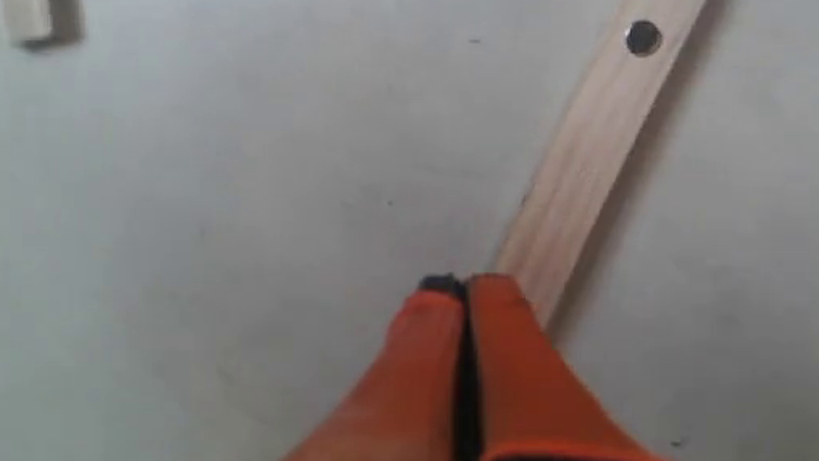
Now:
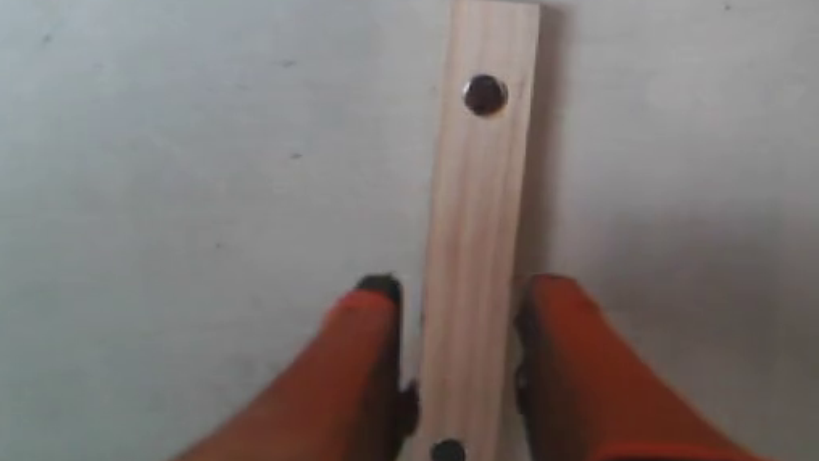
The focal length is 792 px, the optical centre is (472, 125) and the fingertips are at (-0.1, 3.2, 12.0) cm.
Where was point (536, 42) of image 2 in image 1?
[699, 11]
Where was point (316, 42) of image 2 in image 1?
out of view
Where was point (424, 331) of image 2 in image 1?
[523, 210]
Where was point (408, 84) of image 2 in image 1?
[584, 13]
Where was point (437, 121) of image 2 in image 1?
[596, 49]
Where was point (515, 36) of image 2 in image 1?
out of view
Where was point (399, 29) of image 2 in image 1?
out of view
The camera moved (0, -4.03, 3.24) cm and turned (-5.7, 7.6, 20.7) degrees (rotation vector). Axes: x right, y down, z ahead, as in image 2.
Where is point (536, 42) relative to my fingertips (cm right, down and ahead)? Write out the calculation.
Same point in image 1: (699, 11)
Lens distortion: small
With the camera's turn undone = (699, 11) rotated by (5.7, -7.6, -20.7) degrees = (527, -120)
Shift in y = -120 - 42 = -162 px
Pixels from centre = -120 - 125 = -245 px
Depth = (focal length * move down - pixels from centre * move ahead) / shift = (792 * (-4.03) - (-245) * 3.24) / (-162) = (-3191.76 - (-793.8)) / (-162) = -2397.96 / (-162) = 14.8 cm
Right of the camera = (x - centre x) * depth / focal length = (536 - 472) * 14.8 / 792 = 1.2 cm
Down from the camera = (y - centre y) * depth / focal length = (42 - 125) * 14.8 / 792 = -1.6 cm
Offset = (right, down, depth) - fingertips = (1.2, -1.6, 14.8) - (-0.1, 3.2, 12.0) = (1.3, -4.8, 2.8) cm
Between the fingers? no
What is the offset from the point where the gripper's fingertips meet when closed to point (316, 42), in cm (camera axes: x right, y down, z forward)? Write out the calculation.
Same point in image 1: out of view, so can't triangulate
Estimated depth: about 15.6 cm
Right of the camera = (x - centre x) * depth / focal length = (316 - 472) * 15.6 / 792 = -3.1 cm
Down from the camera = (y - centre y) * depth / focal length = (42 - 125) * 15.6 / 792 = -1.6 cm
Offset = (right, down, depth) - fingertips = (-3.1, -1.6, 15.6) - (-0.1, 3.2, 12.0) = (-3.0, -4.8, 3.6) cm
Between the fingers? no
